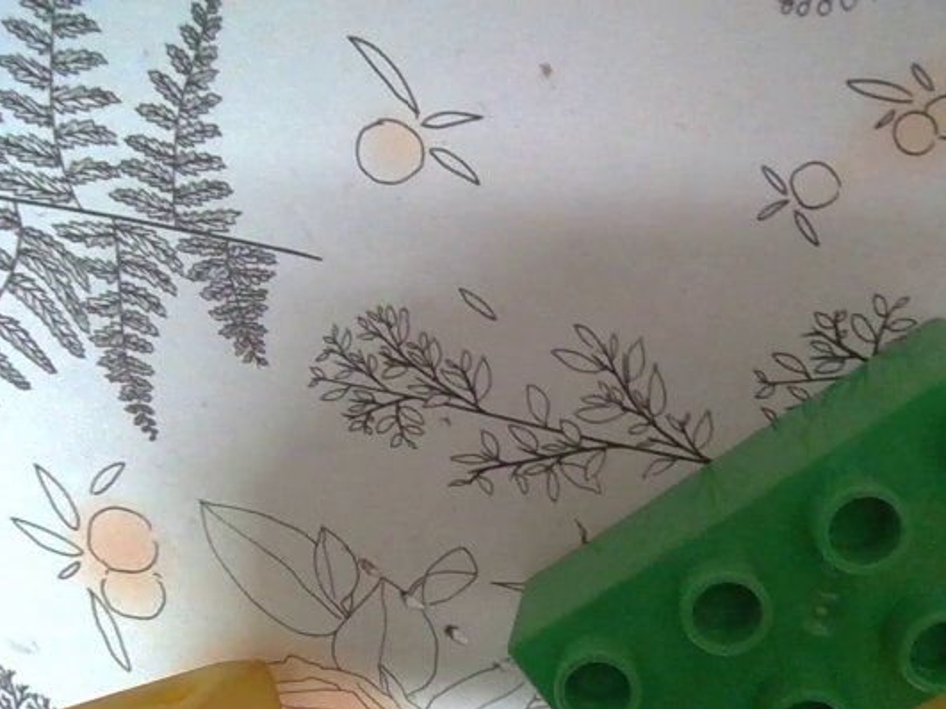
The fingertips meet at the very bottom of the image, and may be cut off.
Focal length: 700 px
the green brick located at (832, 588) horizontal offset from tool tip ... 27 millimetres right
